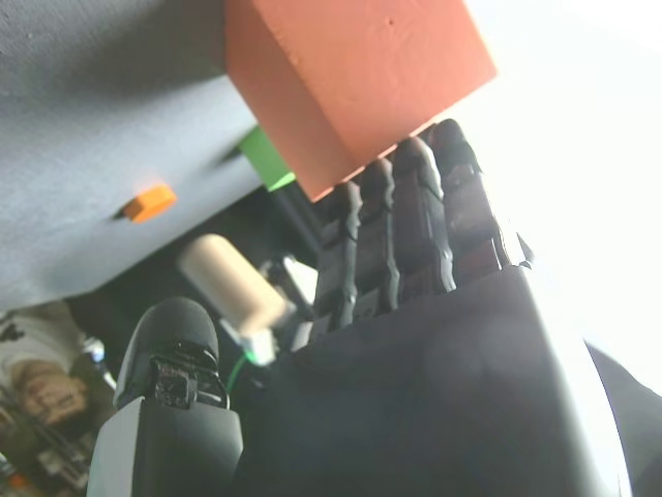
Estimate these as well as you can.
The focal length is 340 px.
Input: i need the depth for the surface at 354,98
In inches, please. No need to be exact. Return JSON.
Output: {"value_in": 6}
Input: Guess how far the surface at 388,104 is from the lens. In inches, please. No need to be exact. Return JSON.
Output: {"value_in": 6}
Input: how far apart the surface at 394,77 and the surface at 448,87
In inches, please. No need to be exact. Return JSON.
Output: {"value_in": 1}
Input: I need the actual distance from the surface at 336,71 to the surface at 290,38, not the on-screen one. In inches, please. No need to be exact. Return JSON.
Output: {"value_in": 1}
Input: Give me the direct distance from the surface at 446,66 to the surface at 354,98. In inches, please. No need to be exact. Return JSON.
Output: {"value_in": 2}
Input: How far back is the surface at 448,87 relative to the surface at 290,38, as seen by the camera (inches)? No need to be exact. Return JSON.
Output: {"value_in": 1}
Input: How much distance separates the camera from the surface at 336,71 (inches)? No need to be exact. Return JSON.
Output: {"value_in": 6}
Input: Compute the depth of the surface at 446,66 in camera coordinates. In inches, please. No need to be exact. Return JSON.
Output: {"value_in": 7}
